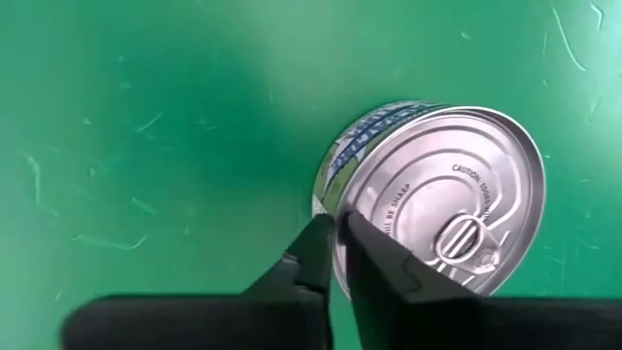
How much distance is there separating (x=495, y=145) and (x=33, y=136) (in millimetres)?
150

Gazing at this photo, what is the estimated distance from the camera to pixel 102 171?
100 mm

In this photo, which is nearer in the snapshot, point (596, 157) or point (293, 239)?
point (293, 239)

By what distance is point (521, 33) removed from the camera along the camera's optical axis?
122 millimetres

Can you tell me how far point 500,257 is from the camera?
12.4 cm

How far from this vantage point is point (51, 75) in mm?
89

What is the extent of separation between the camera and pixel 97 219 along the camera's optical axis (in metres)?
0.104

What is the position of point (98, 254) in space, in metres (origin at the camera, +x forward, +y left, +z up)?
(0.107, 0.072, -0.027)

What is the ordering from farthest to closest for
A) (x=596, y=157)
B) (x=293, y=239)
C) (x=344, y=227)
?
(x=596, y=157) → (x=293, y=239) → (x=344, y=227)

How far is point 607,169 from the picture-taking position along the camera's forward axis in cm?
15.5

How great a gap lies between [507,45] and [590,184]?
0.090m

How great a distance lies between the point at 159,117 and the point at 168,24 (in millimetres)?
28

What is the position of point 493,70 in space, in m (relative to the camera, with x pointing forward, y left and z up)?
(0.124, -0.072, 0.041)

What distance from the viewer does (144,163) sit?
10.2 cm

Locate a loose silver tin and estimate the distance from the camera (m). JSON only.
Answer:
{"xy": [437, 195], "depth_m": 0.112}

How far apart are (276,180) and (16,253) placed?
8.7 cm

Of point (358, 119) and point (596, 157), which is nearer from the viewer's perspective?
point (358, 119)

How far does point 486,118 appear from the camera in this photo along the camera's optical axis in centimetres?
10.8
